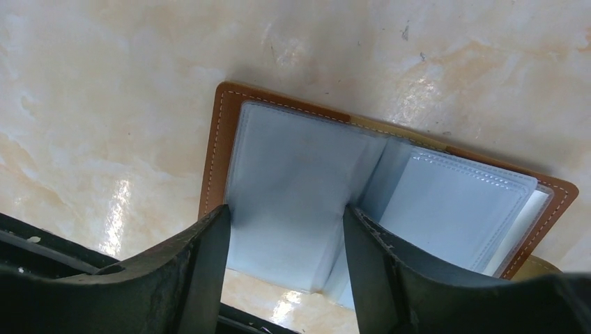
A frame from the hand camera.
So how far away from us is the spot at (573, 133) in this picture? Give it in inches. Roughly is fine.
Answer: 5 in or so.
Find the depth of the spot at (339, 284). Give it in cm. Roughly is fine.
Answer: About 16 cm.
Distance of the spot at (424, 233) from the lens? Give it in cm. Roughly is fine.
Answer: The depth is 14 cm.
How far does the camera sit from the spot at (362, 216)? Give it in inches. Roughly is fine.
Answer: 5 in from the camera.
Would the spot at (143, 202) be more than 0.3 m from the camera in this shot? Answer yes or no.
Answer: no
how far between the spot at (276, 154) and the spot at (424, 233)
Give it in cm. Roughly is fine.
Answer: They're about 8 cm apart.
